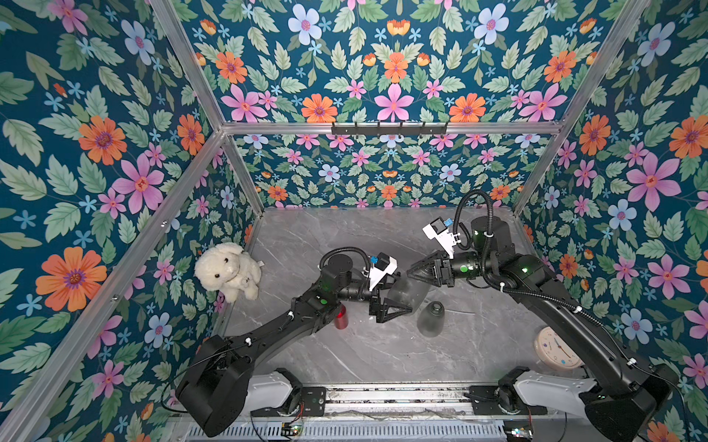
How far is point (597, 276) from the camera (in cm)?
84.6
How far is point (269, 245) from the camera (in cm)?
110.3
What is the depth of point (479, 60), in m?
0.799
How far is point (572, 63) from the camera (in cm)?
80.6
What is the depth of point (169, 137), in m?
0.748
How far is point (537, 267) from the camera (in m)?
0.498
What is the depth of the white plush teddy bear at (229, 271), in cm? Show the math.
Endpoints: (200, 252), (258, 290)
True size ≈ 22.4 cm
Apparent size = sqrt((258 - 200)^2 + (290 - 252)^2) = 69 px
Focal length ≈ 270 px
Distance = focal length * true size / apparent size = 270 * 22.4 / 69 = 87.7 cm
